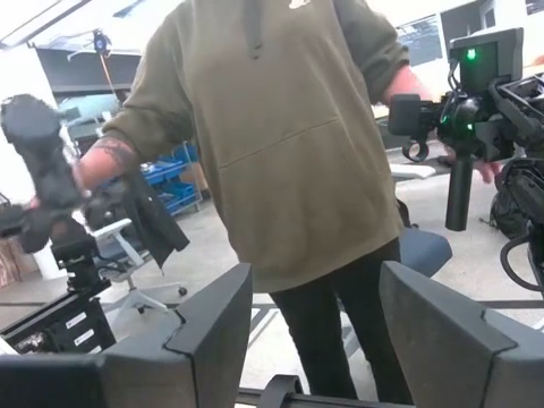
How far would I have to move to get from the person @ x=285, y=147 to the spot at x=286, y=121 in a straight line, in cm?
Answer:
4.2cm.
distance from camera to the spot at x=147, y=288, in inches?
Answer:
112.7in.
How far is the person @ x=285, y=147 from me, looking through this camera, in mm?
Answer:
598mm.
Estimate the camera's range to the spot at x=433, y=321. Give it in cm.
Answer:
7.4cm.
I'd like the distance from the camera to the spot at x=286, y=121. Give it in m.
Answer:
0.593m.
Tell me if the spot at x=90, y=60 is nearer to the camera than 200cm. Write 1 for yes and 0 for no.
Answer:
0
